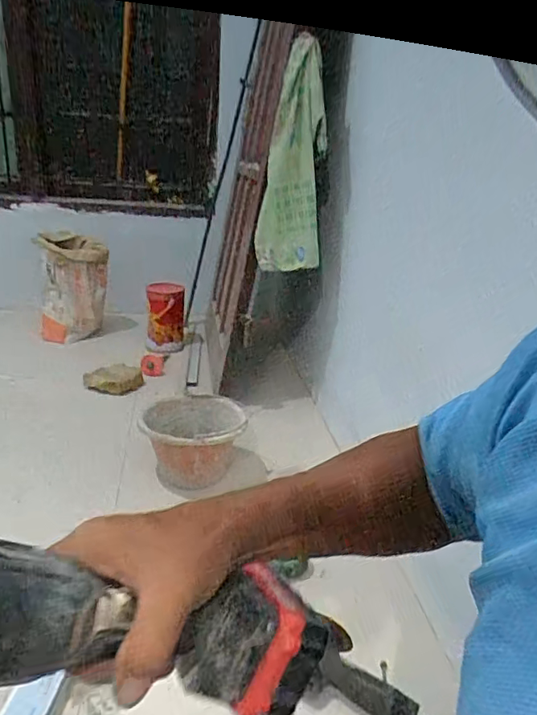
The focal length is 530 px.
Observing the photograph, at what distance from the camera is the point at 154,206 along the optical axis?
232.5cm

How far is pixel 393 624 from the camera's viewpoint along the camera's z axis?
0.88m

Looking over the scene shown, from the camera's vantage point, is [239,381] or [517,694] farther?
[239,381]

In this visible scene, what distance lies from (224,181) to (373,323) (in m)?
0.88

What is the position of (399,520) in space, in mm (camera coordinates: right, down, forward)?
(108, 133, 431)

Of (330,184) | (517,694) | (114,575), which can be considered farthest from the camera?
(330,184)

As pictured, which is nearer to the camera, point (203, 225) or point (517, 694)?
point (517, 694)

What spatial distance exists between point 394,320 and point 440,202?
380 millimetres

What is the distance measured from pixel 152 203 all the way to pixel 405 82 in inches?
49.30

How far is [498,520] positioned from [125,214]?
7.102 ft

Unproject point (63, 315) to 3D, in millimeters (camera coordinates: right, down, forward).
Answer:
(-800, -164, 2047)

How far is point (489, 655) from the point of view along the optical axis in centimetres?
24.8

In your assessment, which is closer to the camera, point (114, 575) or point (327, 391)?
point (114, 575)

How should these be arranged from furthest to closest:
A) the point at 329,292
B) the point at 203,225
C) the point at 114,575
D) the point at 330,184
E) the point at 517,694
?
the point at 203,225 → the point at 329,292 → the point at 330,184 → the point at 114,575 → the point at 517,694

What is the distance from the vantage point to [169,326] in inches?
82.92

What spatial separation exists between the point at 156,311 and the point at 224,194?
0.56 m

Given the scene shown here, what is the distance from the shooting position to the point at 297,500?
1.291 ft

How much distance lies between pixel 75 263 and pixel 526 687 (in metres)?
2.05

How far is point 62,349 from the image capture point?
2076mm

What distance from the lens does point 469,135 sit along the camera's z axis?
1489 mm

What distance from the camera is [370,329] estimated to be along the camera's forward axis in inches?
66.46

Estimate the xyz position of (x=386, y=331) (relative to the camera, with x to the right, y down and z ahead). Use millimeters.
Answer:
(381, -84, 1700)

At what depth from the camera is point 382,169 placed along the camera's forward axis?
137.9cm
